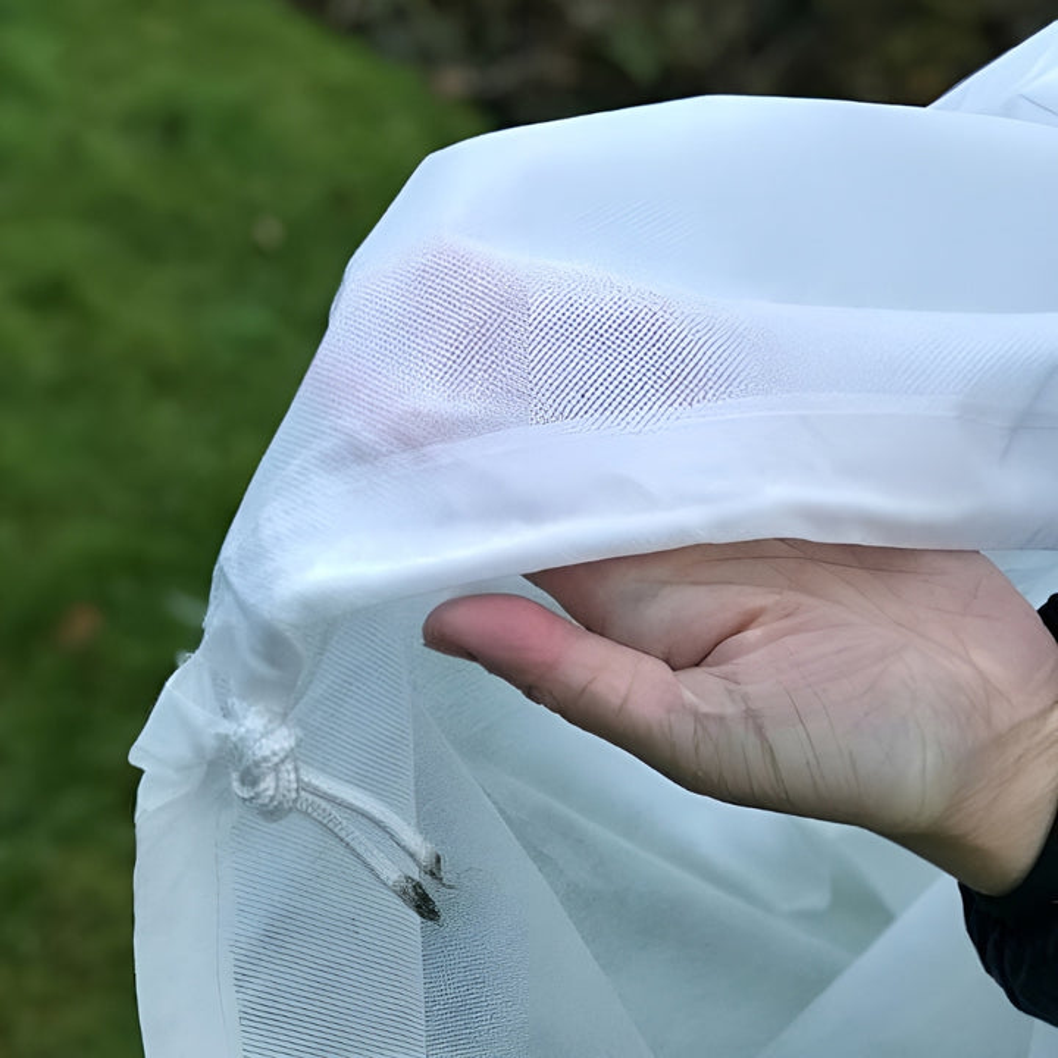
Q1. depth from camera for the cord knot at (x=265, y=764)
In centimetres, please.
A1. around 47.3 cm

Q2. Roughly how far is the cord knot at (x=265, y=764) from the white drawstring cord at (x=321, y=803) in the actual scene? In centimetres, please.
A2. around 2.4 cm

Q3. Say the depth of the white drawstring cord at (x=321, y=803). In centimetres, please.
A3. around 49.1 cm

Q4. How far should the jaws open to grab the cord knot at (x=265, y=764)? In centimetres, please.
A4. around 1.5 cm

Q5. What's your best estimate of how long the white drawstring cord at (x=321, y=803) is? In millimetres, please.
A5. around 63 mm

